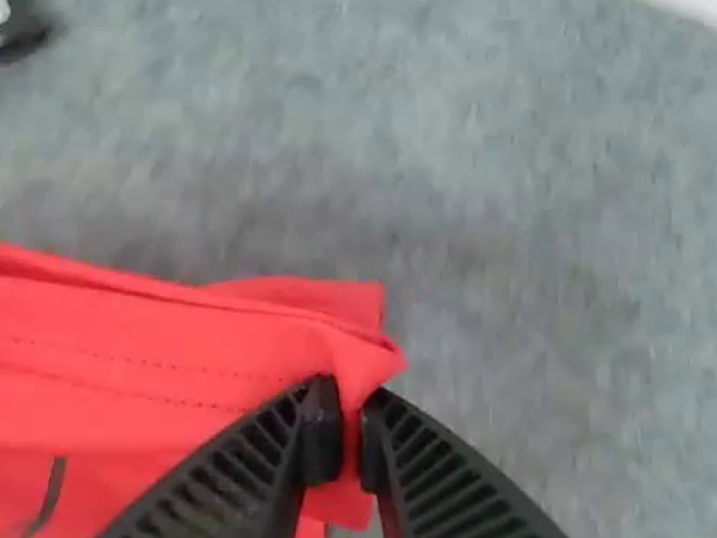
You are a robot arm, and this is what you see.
### Distance, the spot at (428,118) to the spot at (581,517)? (in cm) Digits only.
17.1

### Estimate the distance from the camera to the spot at (296,141). (in cm) Digits only.
27.3

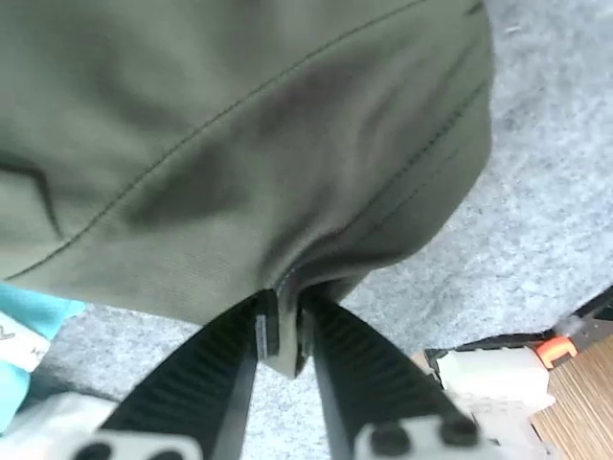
### Distance, the spot at (401,382) to the spot at (577,287)? (in cm) Digits only.
16.1

### Estimate the distance from the camera to the spot at (144,228). (in cm) Digits only.
12.0

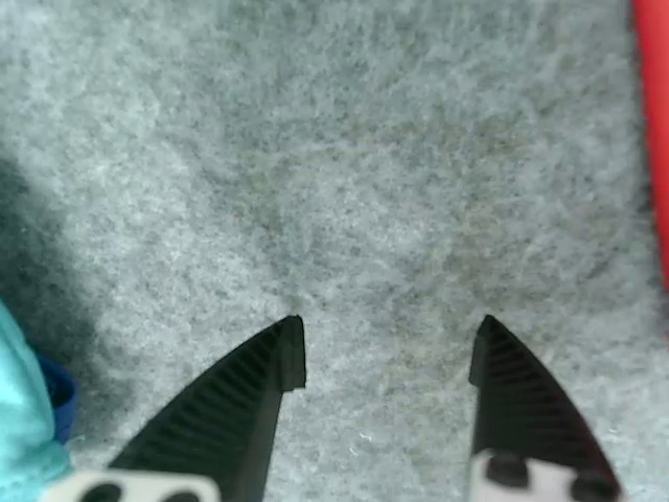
### Distance, the spot at (26,183) to the spot at (260,141)? (in cm) Digits only.
5.8

### Estimate the distance from the camera to the spot at (343,387). (in cm) Digits only.
15.5

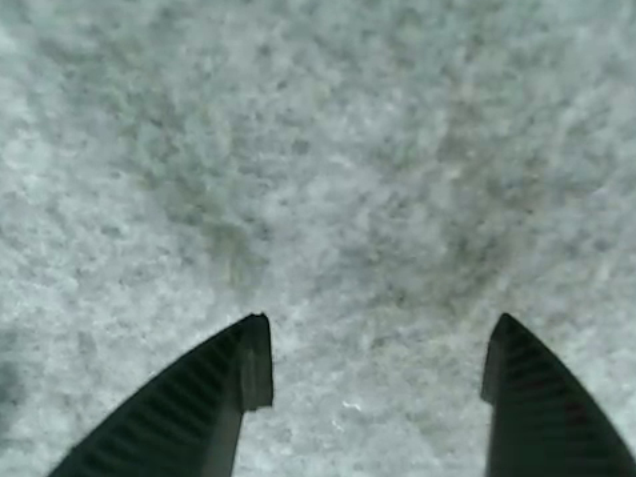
### Distance, the spot at (432,283) to the spot at (588,167)? (in cm) Digits only.
3.8

### Estimate the distance from the camera to the spot at (339,195). (in cm) Digits only.
11.3

